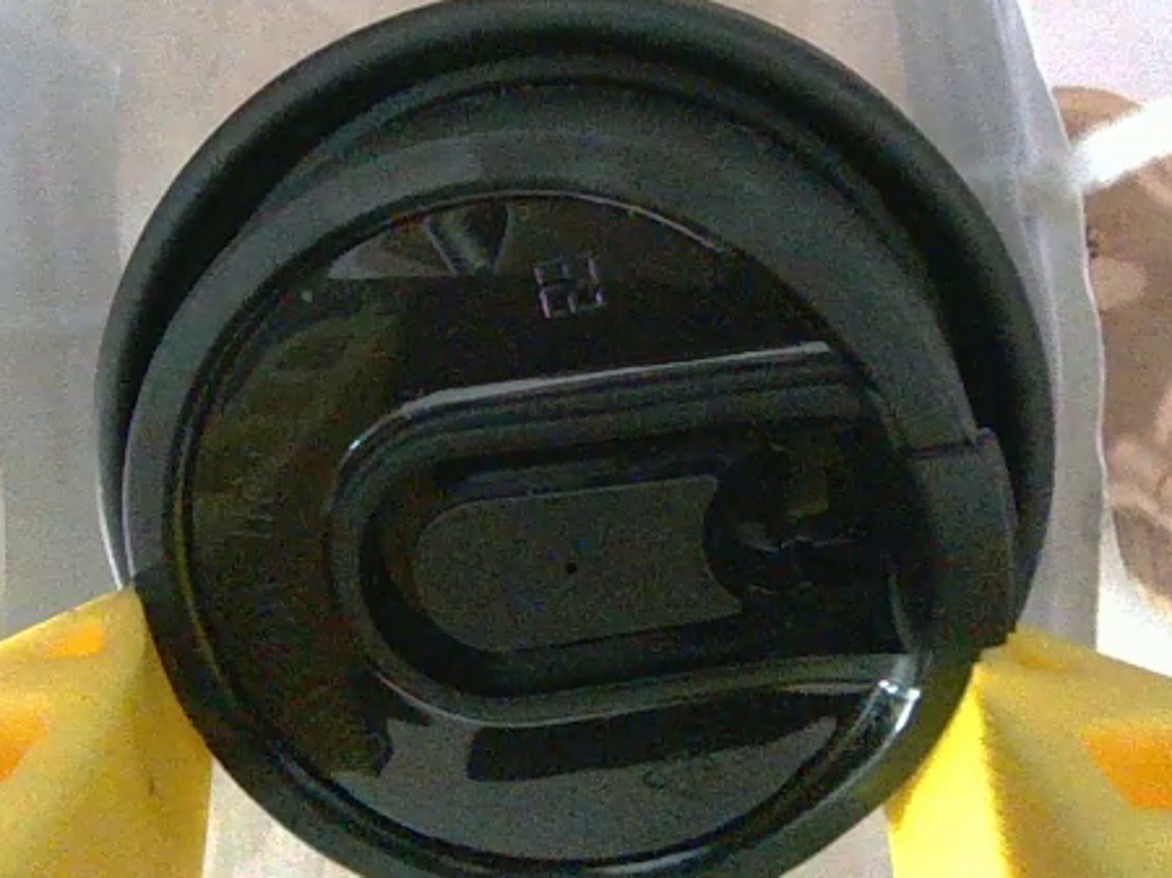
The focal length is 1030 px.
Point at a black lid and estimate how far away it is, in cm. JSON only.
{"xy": [584, 491], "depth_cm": 7.9}
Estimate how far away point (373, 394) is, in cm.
8.0
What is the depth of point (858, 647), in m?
0.079
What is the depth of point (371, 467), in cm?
8.1
